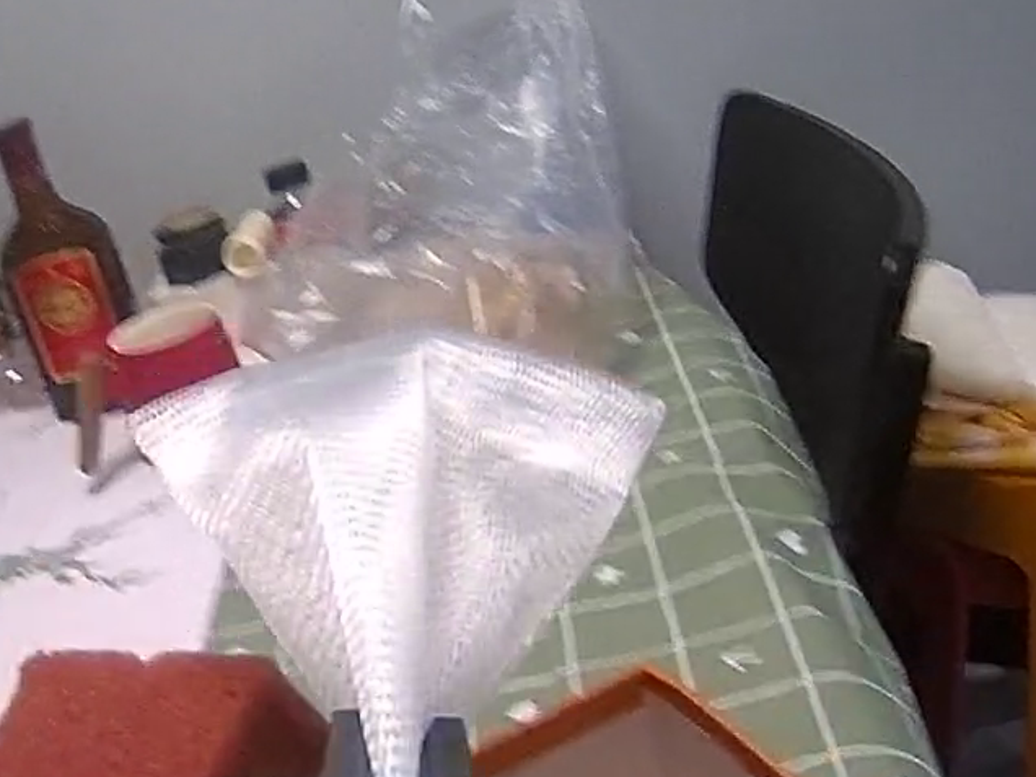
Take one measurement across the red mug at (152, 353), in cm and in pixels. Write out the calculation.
True size ≈ 8.7 cm
Edge pixels: (106, 372), (221, 326)
Apparent size = sqrt((221 - 106)^2 + (372 - 326)^2) = 124 px
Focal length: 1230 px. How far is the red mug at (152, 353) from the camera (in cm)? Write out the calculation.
Distance = focal length * true size / apparent size = 1230 * 8.7 / 124 = 86.3 cm
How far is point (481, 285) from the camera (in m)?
0.720
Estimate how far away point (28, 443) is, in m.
0.991
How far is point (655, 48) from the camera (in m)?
1.028
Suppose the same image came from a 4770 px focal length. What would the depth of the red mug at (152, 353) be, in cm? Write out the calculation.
Distance = focal length * true size / apparent size = 4770 * 8.7 / 124 = 334.7 cm
